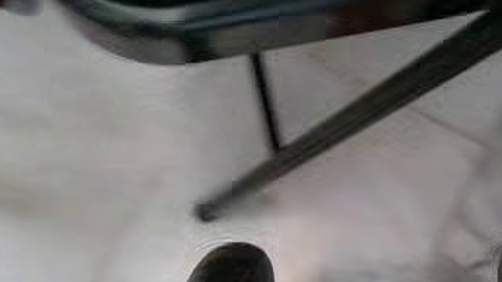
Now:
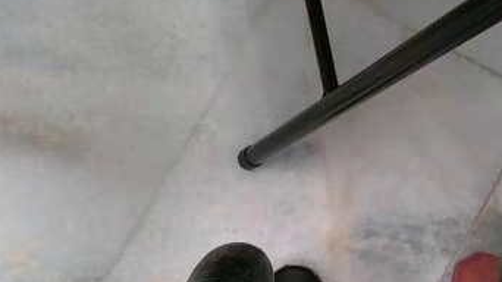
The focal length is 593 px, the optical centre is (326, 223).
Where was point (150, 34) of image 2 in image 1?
[106, 92]
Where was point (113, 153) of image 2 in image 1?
[72, 210]
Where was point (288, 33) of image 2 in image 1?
[242, 88]
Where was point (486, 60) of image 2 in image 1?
[434, 112]
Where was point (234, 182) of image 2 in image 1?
[192, 235]
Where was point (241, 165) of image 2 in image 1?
[199, 218]
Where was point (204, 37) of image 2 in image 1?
[160, 94]
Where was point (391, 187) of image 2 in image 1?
[346, 235]
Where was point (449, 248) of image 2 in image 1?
out of view
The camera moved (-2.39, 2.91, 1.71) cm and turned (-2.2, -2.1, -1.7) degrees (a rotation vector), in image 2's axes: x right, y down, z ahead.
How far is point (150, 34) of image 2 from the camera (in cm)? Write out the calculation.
Match in image 1: (106, 92)
Lens distortion: small
Without the rotation = (106, 92) rotated by (2.2, 2.1, 1.7) degrees = (133, 64)
Parallax in y = 64 - 34 = 30 px
Pixels from centre = 64 - 223 = -159 px
Depth = (focal length · move down - pixels from centre · move ahead) / parallax = (593 · 2.91 - (-159) · 1.71) / 30 = (1725.63 - (-271.89)) / 30 = 1997.52 / 30 = 66.6 cm
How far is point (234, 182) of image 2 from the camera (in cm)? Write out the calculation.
Match in image 1: (192, 235)
Lens distortion: small
Without the rotation = (192, 235) rotated by (2.2, 2.1, 1.7) degrees = (215, 209)
Parallax in y = 209 - 182 = 27 px
Pixels from centre = 209 - 223 = -14 px
Depth = (focal length · move down - pixels from centre · move ahead) / parallax = (593 · 2.91 - (-14) · 1.71) / 27 = (1725.63 - (-23.94)) / 27 = 1749.57 / 27 = 64.8 cm
